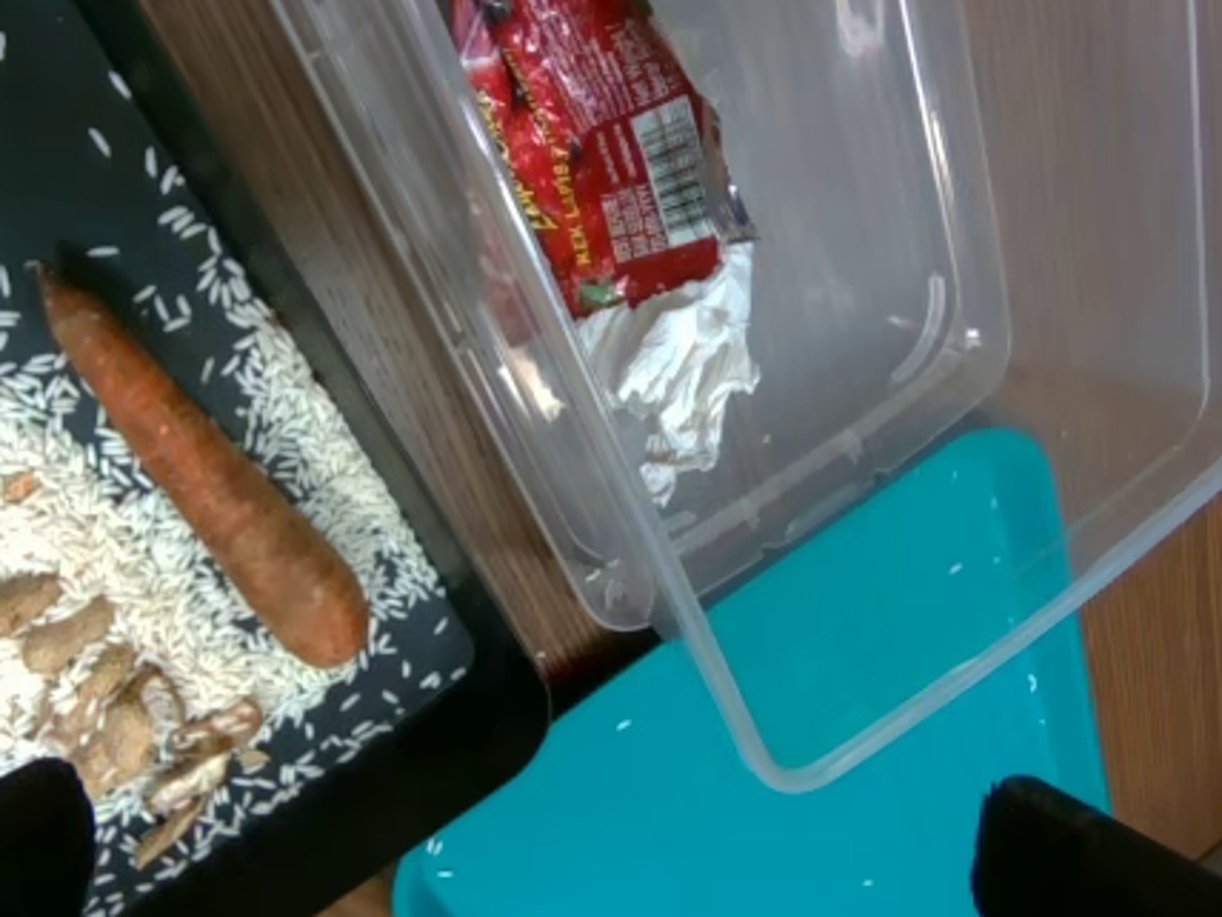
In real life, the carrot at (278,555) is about 125 mm long.
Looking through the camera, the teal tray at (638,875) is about 375 mm away.
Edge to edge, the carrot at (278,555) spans 21 mm.
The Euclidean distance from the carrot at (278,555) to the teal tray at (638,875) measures 220 mm.
